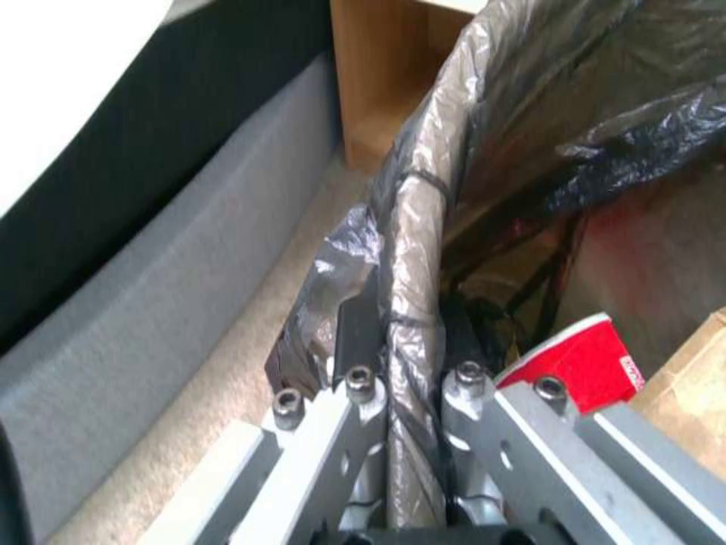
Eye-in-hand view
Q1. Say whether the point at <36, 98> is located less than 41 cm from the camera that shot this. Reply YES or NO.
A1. YES

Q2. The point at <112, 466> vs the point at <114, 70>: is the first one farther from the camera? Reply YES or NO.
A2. YES

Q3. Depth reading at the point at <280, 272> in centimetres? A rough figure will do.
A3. 65 cm

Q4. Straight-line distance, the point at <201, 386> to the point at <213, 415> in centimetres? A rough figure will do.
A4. 5 cm

